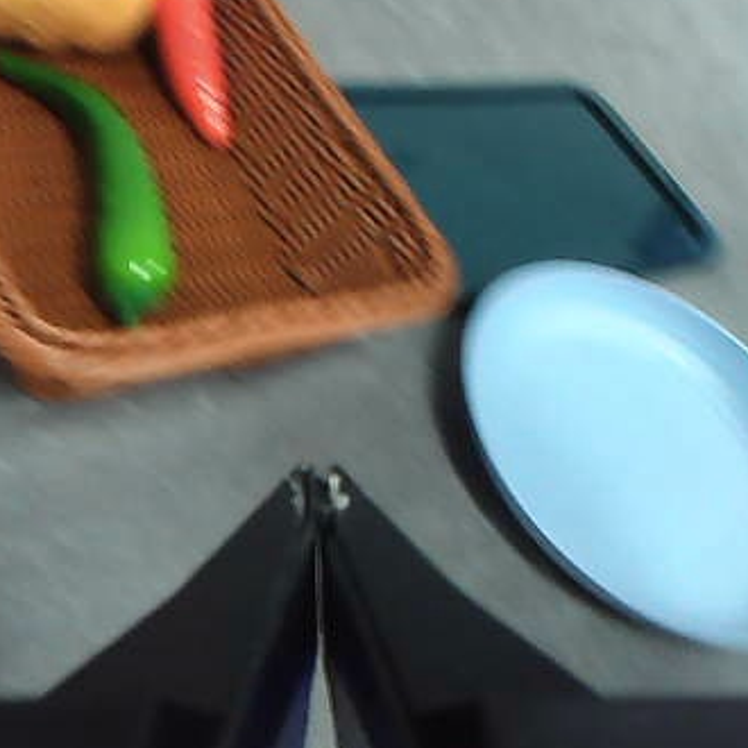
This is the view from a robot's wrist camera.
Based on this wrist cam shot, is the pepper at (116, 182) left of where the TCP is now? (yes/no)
Yes.
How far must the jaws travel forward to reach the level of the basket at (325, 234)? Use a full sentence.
The fingertips would draw even with the basket at (325, 234) after a forward move of 317 mm.
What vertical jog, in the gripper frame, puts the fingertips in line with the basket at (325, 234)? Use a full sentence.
For the arm to point straight at the basket at (325, 234), its up/down shift in the end effector's frame is 62 mm down.
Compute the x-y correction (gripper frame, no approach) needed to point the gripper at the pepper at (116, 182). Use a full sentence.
To line the gripper up with the pepper at (116, 182) in its own frame, it should move 80 mm left and 30 mm down.
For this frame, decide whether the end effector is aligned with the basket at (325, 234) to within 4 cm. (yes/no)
No.
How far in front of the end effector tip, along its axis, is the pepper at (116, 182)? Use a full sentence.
The along-axis distance from the fingertips to the pepper at (116, 182) works out to 283 mm.
